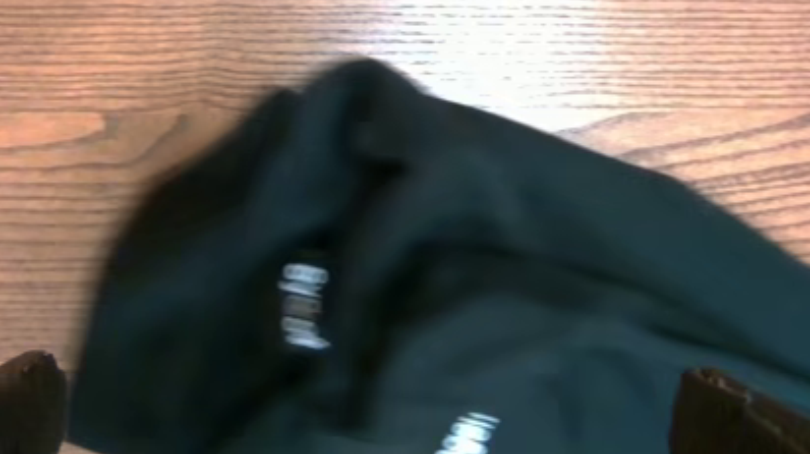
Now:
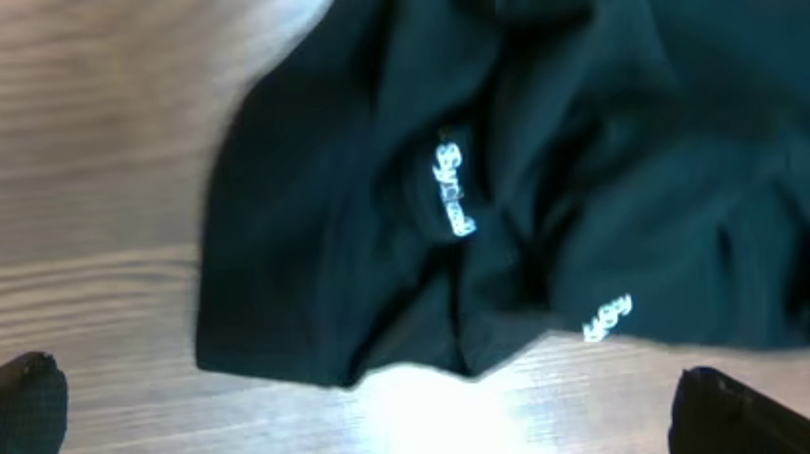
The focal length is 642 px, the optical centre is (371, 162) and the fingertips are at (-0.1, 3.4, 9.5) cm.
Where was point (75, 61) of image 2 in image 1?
[97, 185]
